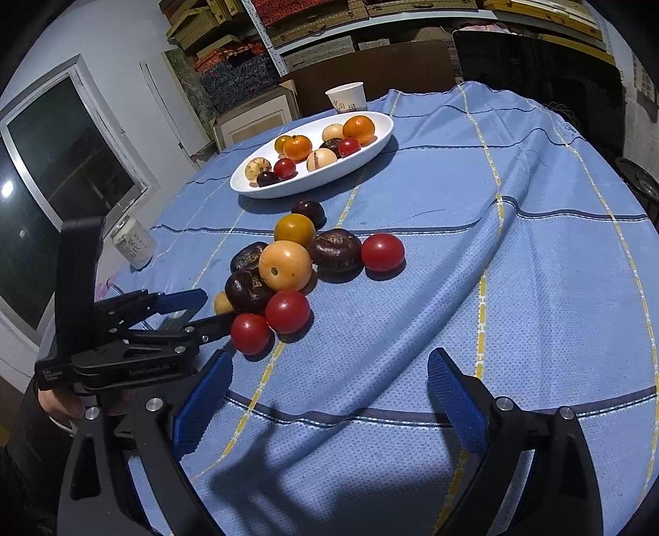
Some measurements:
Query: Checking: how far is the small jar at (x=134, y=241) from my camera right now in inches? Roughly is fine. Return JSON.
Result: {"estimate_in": 14}
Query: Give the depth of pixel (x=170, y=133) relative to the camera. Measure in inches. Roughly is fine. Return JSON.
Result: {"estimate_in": 45}
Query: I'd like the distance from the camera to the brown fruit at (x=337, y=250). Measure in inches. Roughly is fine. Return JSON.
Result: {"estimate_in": 7}
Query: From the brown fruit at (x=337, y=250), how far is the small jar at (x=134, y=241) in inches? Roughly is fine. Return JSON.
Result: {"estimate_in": 15}
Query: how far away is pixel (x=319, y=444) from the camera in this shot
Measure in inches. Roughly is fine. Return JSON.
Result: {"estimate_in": 5}
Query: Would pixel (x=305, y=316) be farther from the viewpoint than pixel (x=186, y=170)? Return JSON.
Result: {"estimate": false}
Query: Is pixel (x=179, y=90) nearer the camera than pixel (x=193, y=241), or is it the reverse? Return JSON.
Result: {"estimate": "pixel (x=193, y=241)"}
